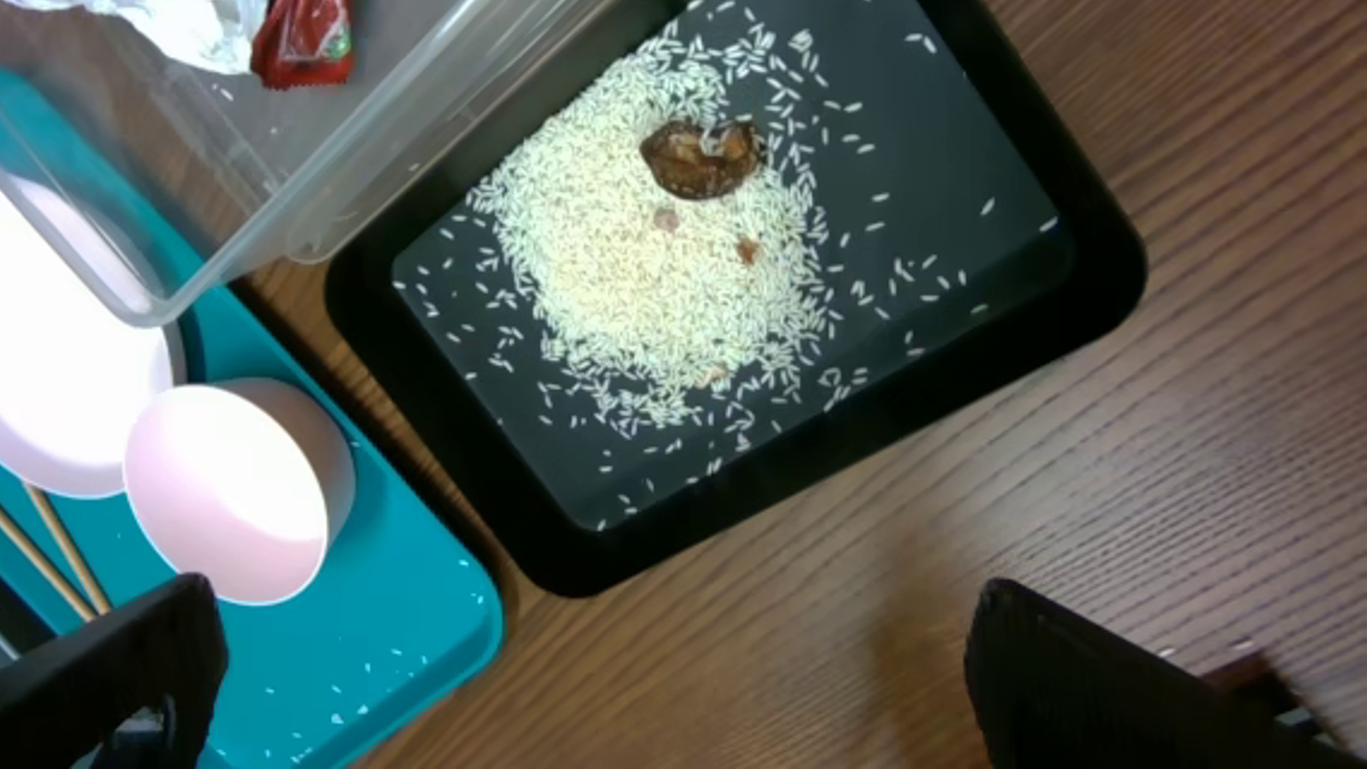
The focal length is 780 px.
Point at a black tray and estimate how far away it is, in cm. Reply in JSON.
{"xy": [594, 501], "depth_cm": 37.7}
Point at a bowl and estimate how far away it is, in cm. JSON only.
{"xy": [239, 460], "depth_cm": 41.3}
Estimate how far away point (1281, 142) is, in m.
0.256
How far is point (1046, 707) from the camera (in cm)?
7.9
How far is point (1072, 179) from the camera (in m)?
0.272
